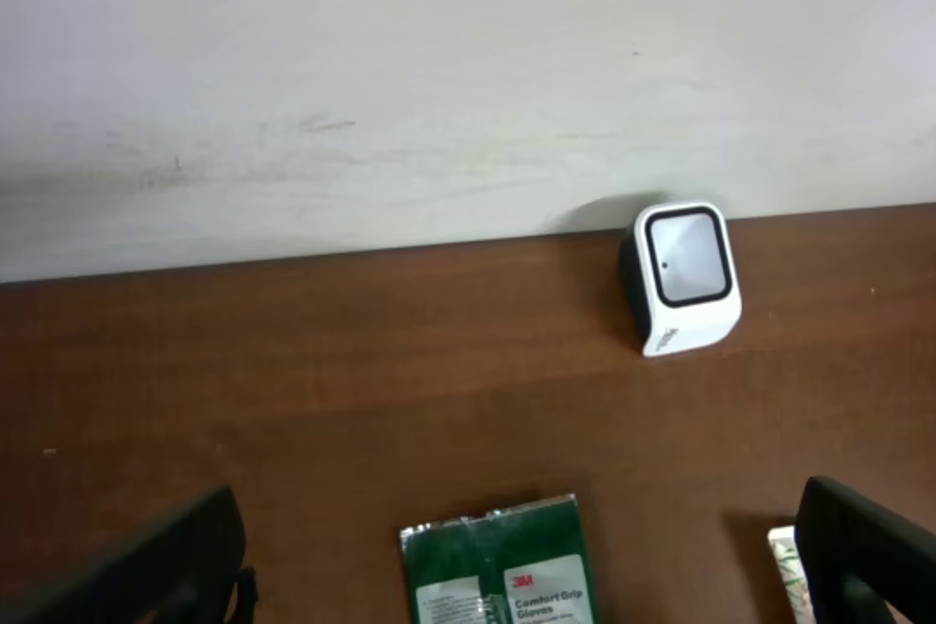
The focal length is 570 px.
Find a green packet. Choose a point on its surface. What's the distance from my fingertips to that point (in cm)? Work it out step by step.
Where the fingertips would meet: pixel (519, 513), depth ≈ 9.5 cm
Green packet: pixel (496, 565), depth ≈ 43.8 cm
Ahead = object depth - fingertip depth = 43.8 - 9.5 = 34.3 cm
Right of the fingertips ≈ -2.2 cm
Down from the fingertips ≈ 16.2 cm
Total distance = sqrt(ahead^2 + right^2 + down^2) = sqrt(34.3^2 + (-2.2)^2 + 16.2^2) = 38.0 cm
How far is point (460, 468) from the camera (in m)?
0.477
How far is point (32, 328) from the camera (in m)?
0.478
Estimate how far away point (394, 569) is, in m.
0.440
